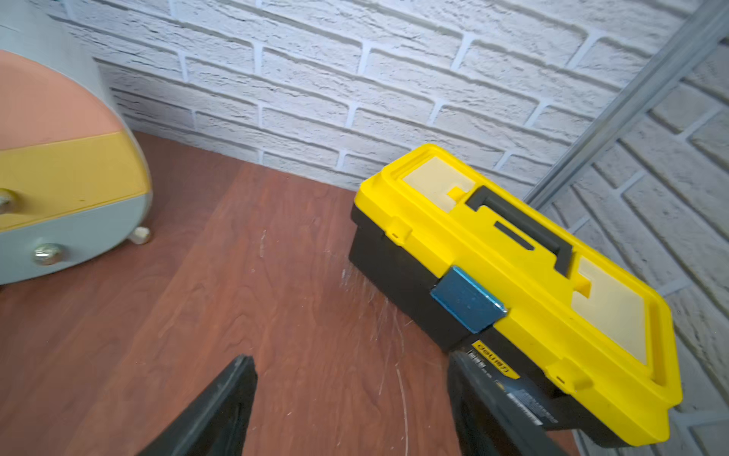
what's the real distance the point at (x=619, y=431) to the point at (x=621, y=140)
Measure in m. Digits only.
0.428
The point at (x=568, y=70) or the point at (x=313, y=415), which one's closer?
point at (x=313, y=415)
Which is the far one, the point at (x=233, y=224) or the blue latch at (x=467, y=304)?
point at (x=233, y=224)
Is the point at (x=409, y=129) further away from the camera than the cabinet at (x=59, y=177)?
Yes.
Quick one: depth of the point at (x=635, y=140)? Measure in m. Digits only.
0.413
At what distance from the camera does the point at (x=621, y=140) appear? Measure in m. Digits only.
0.433
